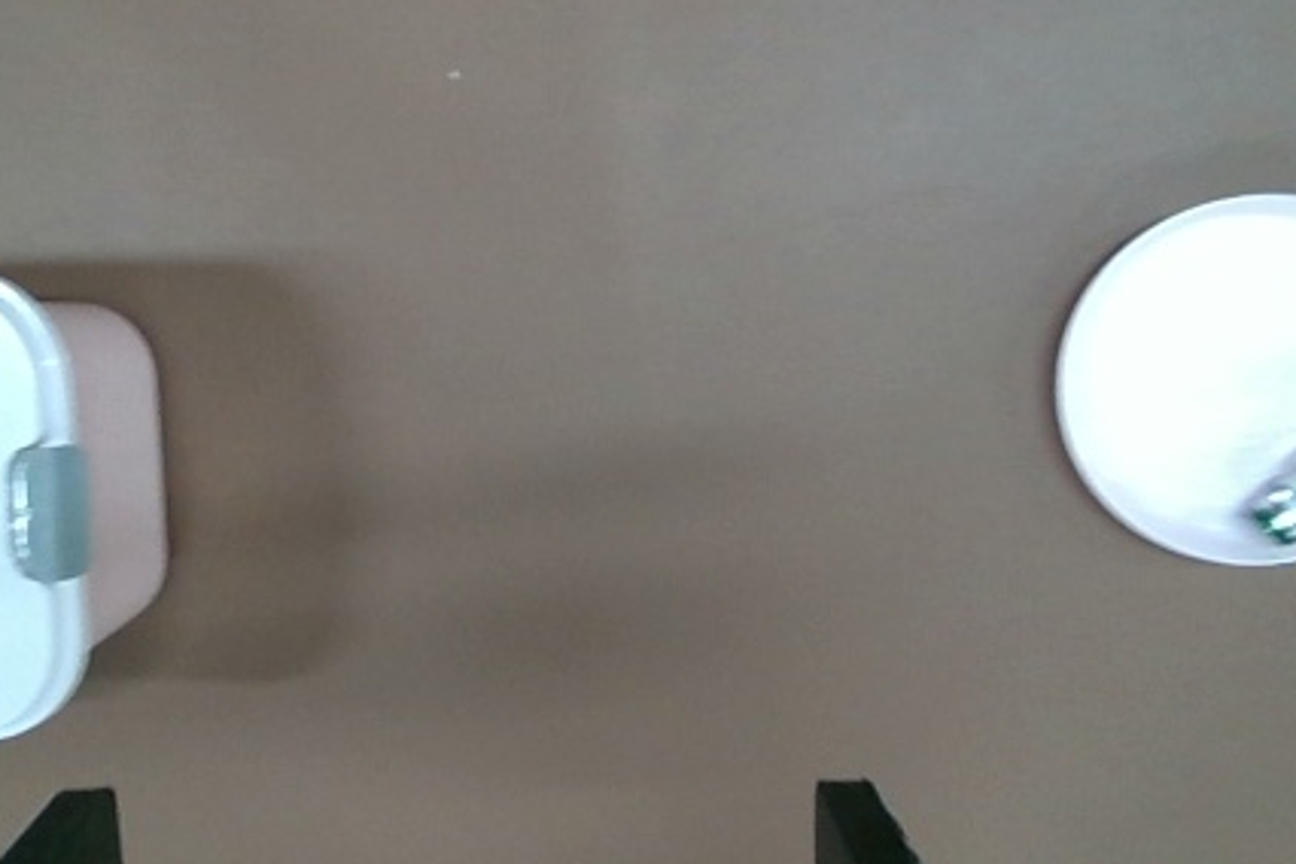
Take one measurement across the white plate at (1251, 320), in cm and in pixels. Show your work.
Real size: about 18.4 cm
Opposite edges: (1264, 196), (1264, 564)
Size in the image = 564 - 196 = 368 px
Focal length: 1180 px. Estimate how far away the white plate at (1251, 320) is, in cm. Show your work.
Depth = focal length * real size / size in the image = 1180 * 18.4 / 368 = 59.0 cm
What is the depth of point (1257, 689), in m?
0.608
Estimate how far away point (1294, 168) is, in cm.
58.0
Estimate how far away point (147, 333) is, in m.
0.717
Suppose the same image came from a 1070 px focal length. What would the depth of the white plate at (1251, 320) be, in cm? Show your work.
Depth = focal length * real size / size in the image = 1070 * 18.4 / 368 = 53.5 cm
